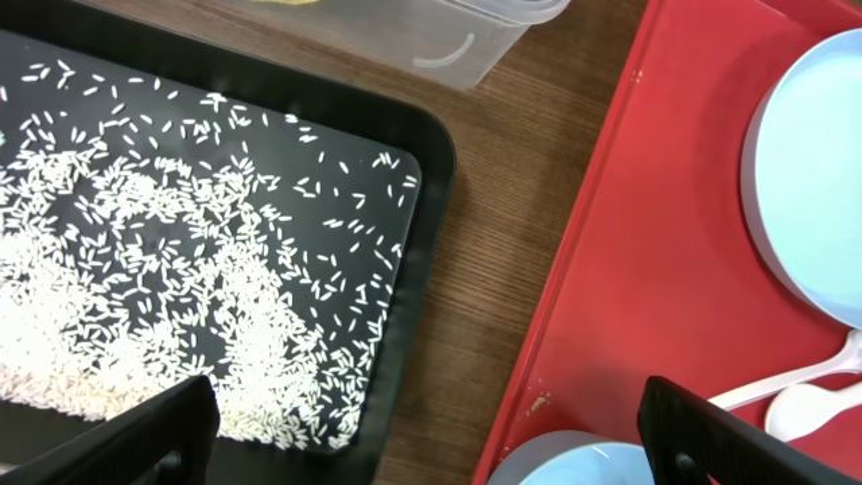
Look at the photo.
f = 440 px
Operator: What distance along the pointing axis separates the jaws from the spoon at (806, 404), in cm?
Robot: 12.1 centimeters more.
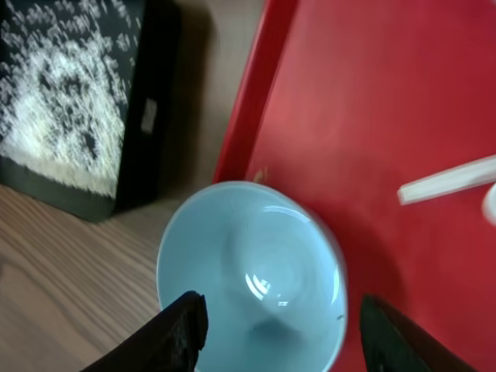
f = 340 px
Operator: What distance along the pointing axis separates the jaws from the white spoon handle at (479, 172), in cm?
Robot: 8.6 centimeters more.
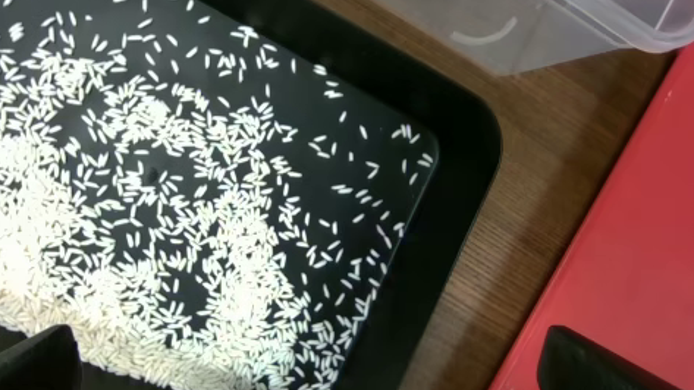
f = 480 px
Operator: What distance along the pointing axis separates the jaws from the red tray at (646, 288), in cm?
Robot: 14.3 centimeters more.
